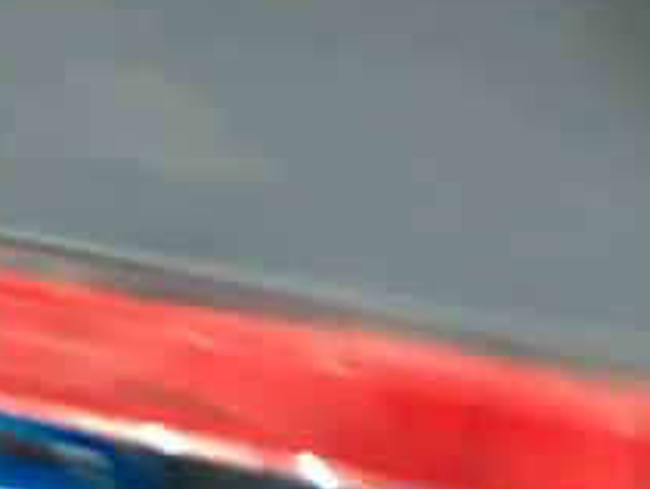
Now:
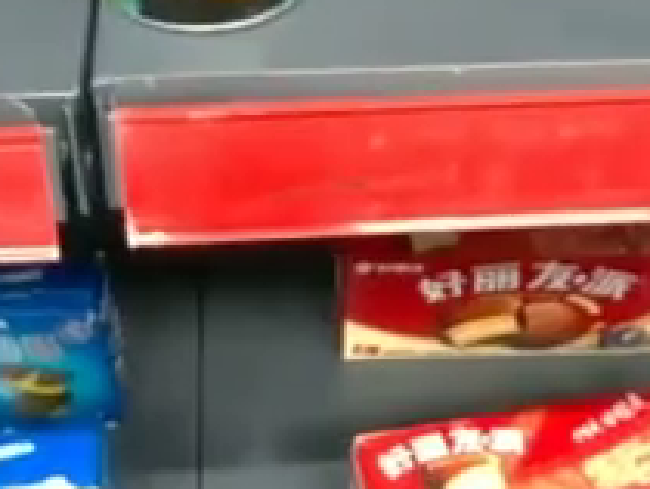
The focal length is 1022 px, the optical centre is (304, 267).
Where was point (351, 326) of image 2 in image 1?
out of view
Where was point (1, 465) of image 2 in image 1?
out of view
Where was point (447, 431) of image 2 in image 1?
out of view
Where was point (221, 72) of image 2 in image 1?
out of view
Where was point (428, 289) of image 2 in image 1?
out of view
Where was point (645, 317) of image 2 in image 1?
out of view
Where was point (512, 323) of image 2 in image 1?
out of view
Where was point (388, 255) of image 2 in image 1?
out of view
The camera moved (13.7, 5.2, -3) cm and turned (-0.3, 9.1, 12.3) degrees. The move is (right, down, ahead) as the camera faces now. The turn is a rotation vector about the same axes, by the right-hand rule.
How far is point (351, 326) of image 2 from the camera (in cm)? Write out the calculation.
Match in image 1: out of view, so can't triangulate
Depth by eye ≈ 67.8 cm
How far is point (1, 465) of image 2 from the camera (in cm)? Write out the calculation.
Match in image 1: out of view, so can't triangulate
Depth by eye ≈ 50.6 cm
